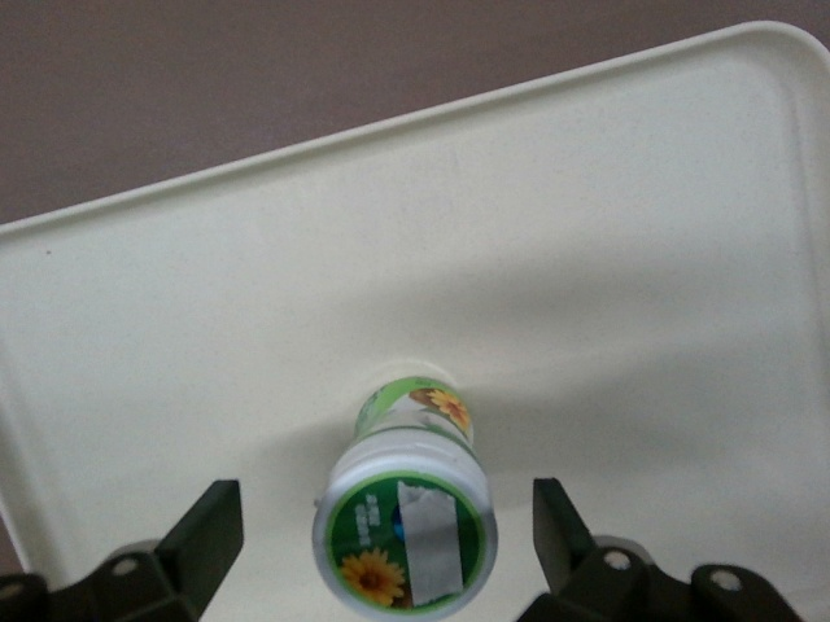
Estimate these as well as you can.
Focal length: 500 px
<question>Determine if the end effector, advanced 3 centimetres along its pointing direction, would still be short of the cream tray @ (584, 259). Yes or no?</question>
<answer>Yes</answer>
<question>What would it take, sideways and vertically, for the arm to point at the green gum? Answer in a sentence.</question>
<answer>To center the green gum on the tool axis, the gripper moves 0.6 centimetres right and 0.3 centimetres down.</answer>
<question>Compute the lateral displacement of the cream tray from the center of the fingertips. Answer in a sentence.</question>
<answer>Laterally, the cream tray lies away from the gripper tips by 7.9 centimetres right.</answer>
